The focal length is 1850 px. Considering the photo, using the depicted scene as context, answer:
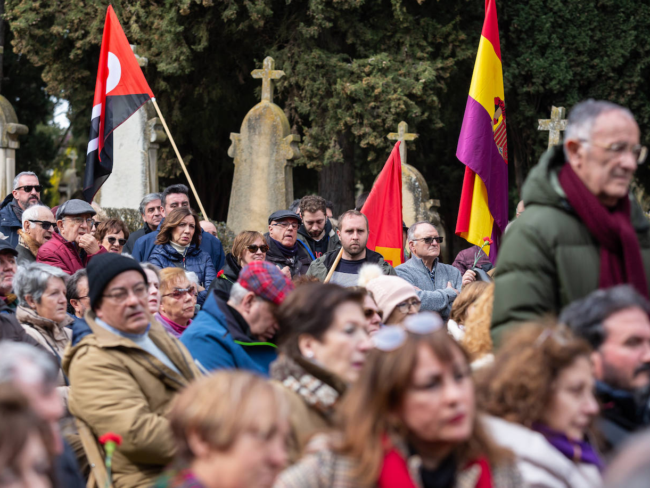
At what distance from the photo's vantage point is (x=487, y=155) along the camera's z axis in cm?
1522

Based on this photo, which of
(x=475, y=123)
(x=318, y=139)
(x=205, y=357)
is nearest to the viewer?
(x=205, y=357)

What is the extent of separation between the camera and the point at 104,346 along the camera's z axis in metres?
8.49

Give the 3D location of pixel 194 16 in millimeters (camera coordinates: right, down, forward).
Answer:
(-2316, -4041, 32818)

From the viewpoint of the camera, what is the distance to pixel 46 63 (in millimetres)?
35293

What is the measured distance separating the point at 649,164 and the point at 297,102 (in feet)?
44.0

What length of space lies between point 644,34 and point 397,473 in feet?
100

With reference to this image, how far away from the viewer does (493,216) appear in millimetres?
15052

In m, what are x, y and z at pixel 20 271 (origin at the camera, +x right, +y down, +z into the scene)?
(-1.93, 0.17, 11.74)

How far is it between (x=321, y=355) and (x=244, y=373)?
123cm

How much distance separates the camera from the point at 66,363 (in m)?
8.89

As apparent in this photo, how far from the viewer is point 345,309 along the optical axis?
7043 mm

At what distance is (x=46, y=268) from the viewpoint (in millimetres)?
11691

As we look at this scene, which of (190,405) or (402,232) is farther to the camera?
(402,232)

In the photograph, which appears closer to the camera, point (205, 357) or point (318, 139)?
point (205, 357)

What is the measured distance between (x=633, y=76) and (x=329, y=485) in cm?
3040

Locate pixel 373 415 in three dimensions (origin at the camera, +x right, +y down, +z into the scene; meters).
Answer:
(0.14, 0.50, 5.42)

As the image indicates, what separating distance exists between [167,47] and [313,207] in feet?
51.9

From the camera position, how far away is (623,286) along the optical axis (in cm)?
679

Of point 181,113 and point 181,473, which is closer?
point 181,473

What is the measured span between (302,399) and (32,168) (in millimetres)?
39512

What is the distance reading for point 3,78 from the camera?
130ft

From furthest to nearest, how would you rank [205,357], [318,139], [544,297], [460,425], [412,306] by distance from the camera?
[318,139], [412,306], [205,357], [544,297], [460,425]
